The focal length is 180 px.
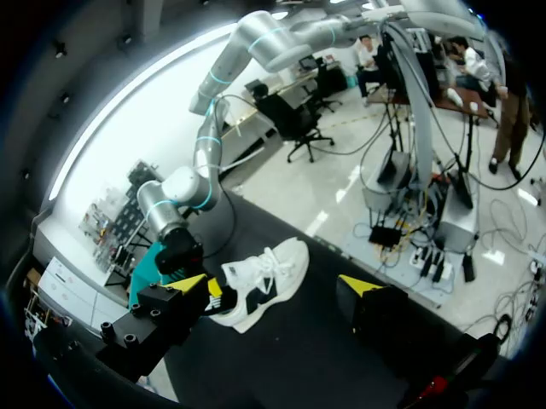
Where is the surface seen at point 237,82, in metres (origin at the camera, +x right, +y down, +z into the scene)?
(-0.675, -2.385, 2.725)

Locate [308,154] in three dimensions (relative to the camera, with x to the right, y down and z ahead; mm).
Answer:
(462, -725, 2290)

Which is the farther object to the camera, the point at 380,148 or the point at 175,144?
the point at 175,144

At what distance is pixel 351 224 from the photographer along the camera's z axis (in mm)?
1300

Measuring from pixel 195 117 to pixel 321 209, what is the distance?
101.49 inches

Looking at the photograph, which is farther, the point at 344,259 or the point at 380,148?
the point at 380,148

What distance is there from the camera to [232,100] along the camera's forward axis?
9.234 ft

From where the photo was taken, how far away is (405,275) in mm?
733

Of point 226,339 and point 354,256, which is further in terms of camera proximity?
point 354,256

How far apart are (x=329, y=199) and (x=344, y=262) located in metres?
1.28

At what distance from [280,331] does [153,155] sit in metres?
3.12

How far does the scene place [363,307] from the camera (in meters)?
0.07

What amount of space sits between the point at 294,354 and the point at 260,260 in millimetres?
228

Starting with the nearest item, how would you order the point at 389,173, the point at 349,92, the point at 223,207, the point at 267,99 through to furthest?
1. the point at 223,207
2. the point at 389,173
3. the point at 267,99
4. the point at 349,92

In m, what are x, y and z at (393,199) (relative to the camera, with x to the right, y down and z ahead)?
(0.702, -0.055, 0.886)

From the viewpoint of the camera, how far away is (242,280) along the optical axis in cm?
35.4

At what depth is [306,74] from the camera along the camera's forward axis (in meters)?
3.08

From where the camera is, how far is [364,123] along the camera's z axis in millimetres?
2102

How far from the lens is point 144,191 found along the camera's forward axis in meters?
0.42

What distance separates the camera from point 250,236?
61.0 centimetres

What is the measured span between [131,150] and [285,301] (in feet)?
10.41

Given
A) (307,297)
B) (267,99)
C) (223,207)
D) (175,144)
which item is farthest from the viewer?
(175,144)

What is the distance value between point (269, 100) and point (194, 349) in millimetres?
2004
